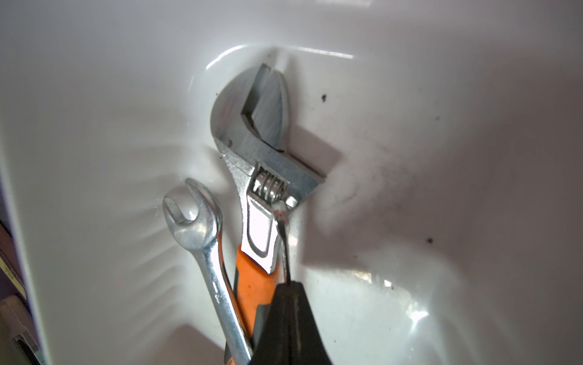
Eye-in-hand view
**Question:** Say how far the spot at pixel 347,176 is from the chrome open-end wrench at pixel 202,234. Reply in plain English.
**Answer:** Around 77 mm, point to point.

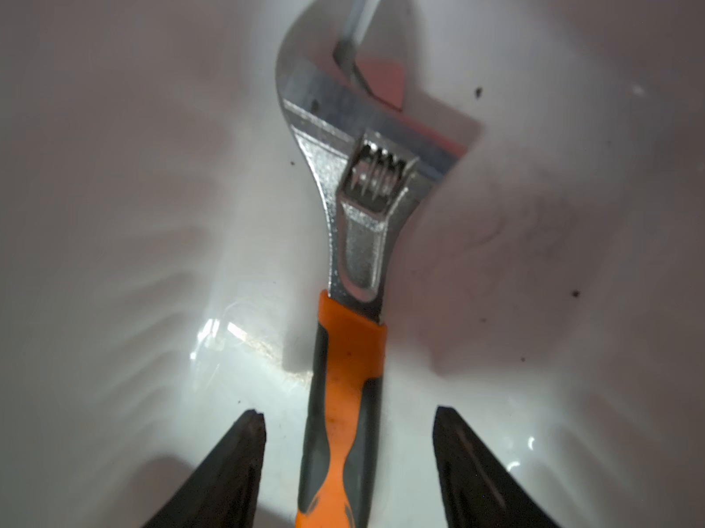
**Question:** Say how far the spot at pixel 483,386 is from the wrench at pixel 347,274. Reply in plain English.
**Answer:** Around 70 mm, point to point.

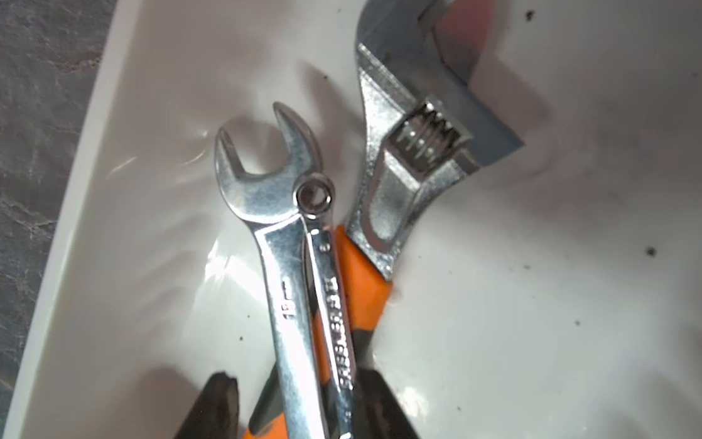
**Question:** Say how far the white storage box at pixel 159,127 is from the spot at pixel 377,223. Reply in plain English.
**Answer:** Around 71 mm, point to point.

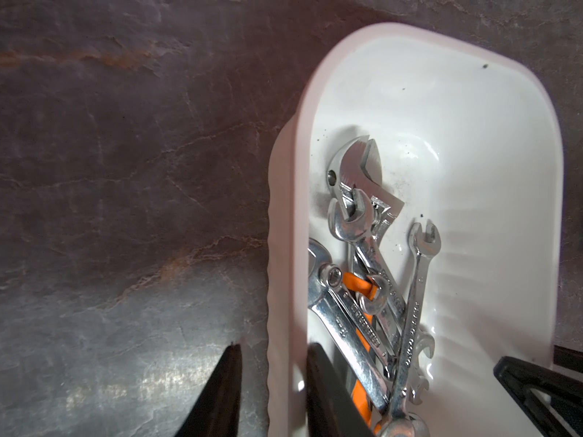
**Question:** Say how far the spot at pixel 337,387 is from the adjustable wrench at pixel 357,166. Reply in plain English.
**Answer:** Around 116 mm, point to point.

